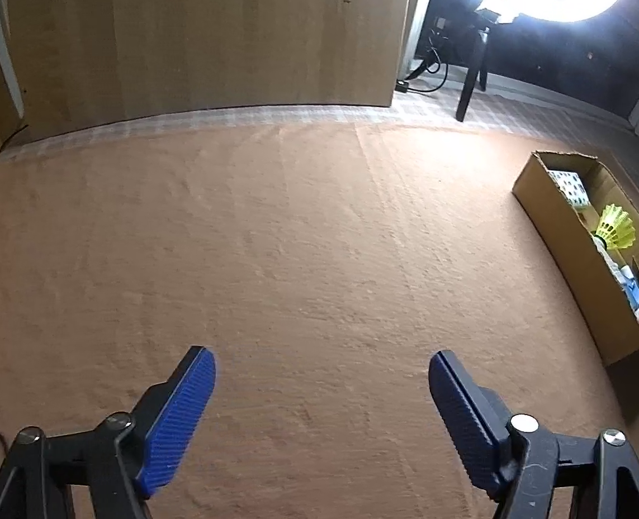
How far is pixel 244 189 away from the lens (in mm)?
329

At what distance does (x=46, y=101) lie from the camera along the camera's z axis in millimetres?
323

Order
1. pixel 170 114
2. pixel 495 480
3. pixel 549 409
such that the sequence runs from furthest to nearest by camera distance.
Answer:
pixel 170 114, pixel 549 409, pixel 495 480

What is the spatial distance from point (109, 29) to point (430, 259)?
444mm

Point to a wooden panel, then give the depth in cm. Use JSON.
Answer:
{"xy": [209, 0], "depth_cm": 28.5}

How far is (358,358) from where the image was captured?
9.61 inches

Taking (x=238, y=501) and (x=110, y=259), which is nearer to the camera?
(x=238, y=501)

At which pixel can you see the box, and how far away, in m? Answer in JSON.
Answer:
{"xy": [575, 241], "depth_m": 0.286}

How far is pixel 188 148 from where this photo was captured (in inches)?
14.13

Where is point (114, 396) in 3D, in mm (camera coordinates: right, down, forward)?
(-147, 100, 201)

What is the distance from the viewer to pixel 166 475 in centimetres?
6.5

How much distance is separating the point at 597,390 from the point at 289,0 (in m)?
0.527

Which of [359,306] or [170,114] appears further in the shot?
[170,114]

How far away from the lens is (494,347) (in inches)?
10.14

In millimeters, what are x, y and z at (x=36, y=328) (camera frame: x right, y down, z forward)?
(-243, 61, 215)

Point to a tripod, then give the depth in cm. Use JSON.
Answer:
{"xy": [475, 71], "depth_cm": 43.2}

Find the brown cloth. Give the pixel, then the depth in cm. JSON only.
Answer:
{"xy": [265, 257], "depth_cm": 28.5}

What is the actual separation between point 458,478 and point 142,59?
0.531 meters

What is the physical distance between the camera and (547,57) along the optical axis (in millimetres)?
538

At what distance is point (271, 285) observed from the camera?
27.1 centimetres

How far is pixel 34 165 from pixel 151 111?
0.181 m
